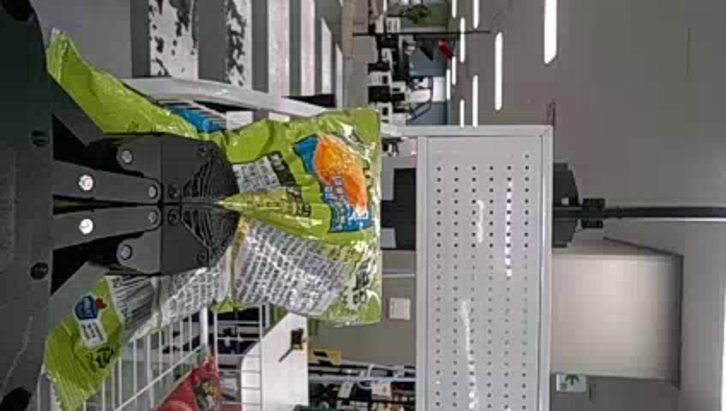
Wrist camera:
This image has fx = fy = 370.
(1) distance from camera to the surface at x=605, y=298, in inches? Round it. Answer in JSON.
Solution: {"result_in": 81}
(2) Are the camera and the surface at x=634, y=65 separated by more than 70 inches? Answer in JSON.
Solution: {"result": true}
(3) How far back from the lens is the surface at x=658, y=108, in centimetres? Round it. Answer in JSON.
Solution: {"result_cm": 222}
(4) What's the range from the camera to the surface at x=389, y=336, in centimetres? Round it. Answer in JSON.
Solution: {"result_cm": 221}
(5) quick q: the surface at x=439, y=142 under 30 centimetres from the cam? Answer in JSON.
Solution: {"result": false}
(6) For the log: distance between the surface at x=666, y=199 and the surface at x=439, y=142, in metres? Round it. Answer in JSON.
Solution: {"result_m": 2.27}
